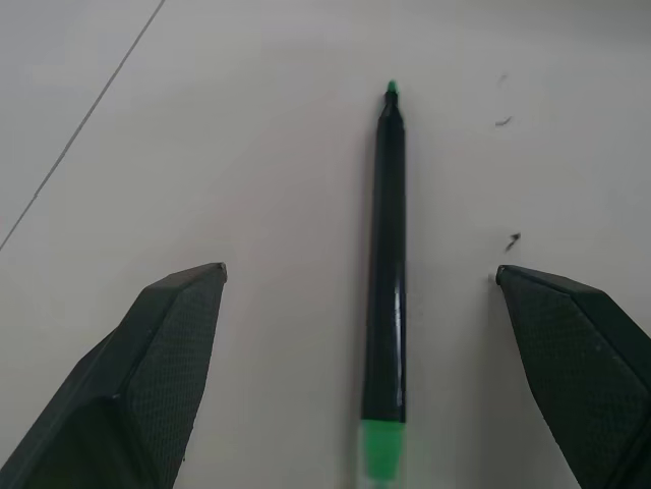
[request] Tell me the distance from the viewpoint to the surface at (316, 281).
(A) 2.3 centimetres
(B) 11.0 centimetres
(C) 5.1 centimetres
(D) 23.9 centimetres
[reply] B
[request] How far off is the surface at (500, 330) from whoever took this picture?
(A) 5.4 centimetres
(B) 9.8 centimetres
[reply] B
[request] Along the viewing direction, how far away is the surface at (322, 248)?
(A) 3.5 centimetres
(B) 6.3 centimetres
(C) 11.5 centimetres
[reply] C
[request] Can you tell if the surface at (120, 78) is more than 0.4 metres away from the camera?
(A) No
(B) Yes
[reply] A
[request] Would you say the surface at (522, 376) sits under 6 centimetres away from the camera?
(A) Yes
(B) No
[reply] B
